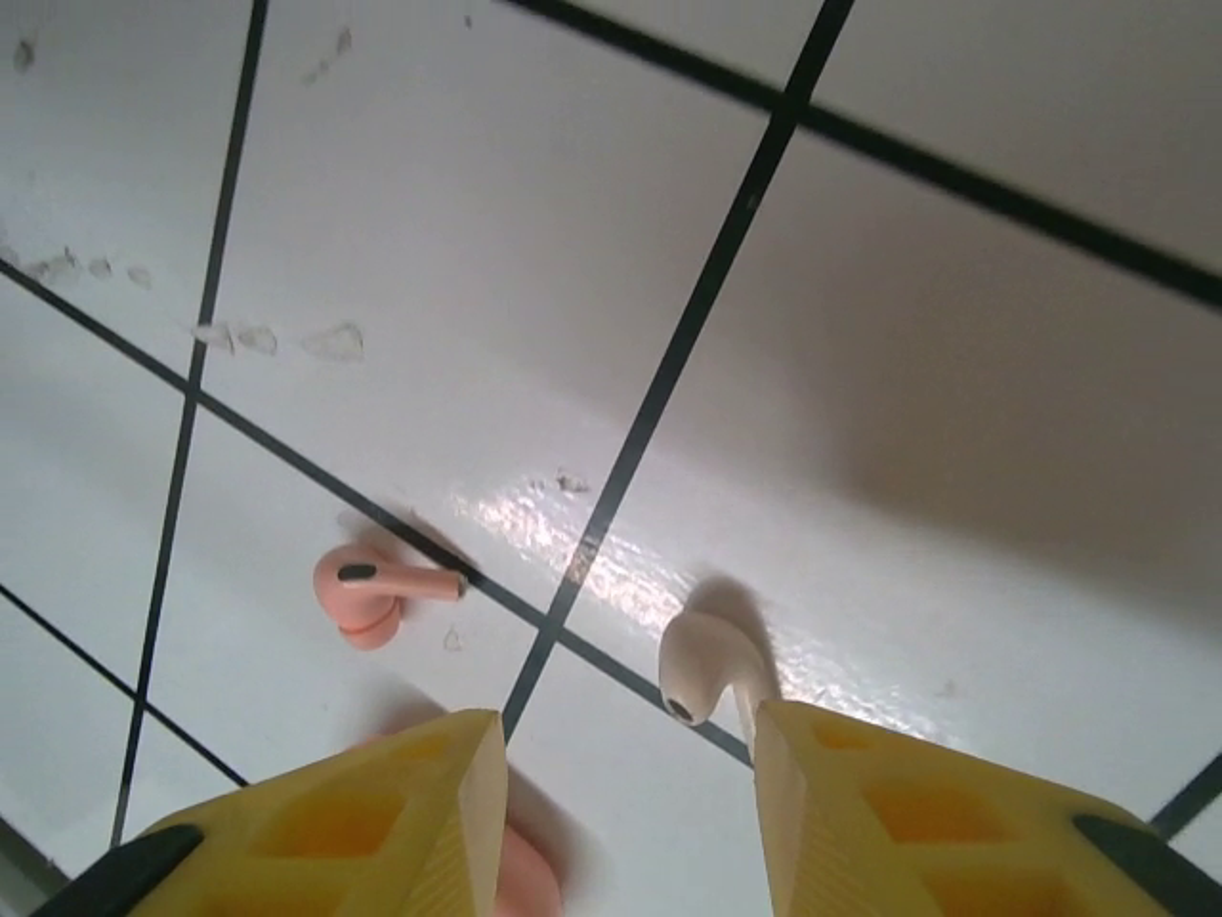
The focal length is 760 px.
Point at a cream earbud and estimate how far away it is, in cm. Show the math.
Position in the image: (707, 658)
Edge pixels: (693, 725), (740, 631)
Apparent size = √((740 - 693)² + (725 - 631)²) = 105 px
Actual size ≈ 1.8 cm
Distance from the camera = focal length × actual size / apparent size = 760 × 1.8 / 105 = 13.0 cm
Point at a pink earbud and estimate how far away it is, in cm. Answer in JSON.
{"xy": [363, 587], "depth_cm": 14.8}
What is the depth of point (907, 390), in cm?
11.2
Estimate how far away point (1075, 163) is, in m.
0.097
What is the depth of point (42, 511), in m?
0.207
